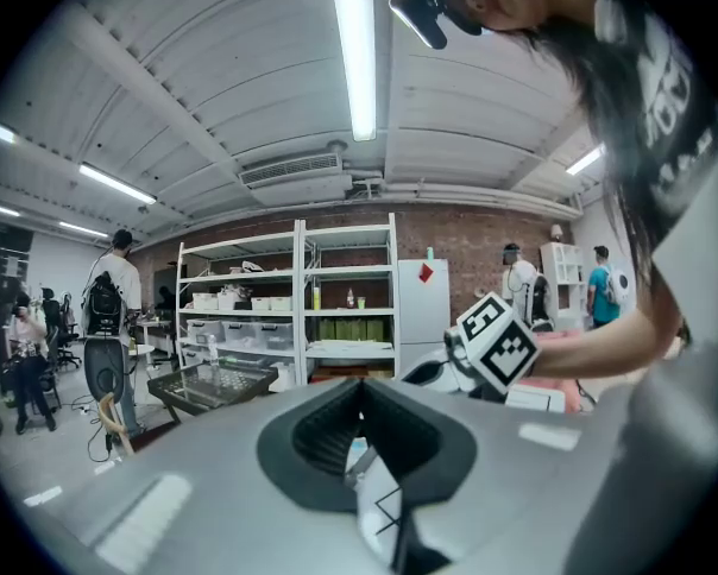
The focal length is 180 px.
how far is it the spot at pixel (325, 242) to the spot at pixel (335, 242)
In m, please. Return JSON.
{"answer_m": 0.14}
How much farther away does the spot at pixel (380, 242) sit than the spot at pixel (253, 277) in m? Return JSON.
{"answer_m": 0.45}
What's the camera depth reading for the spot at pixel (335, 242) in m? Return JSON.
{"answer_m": 2.22}
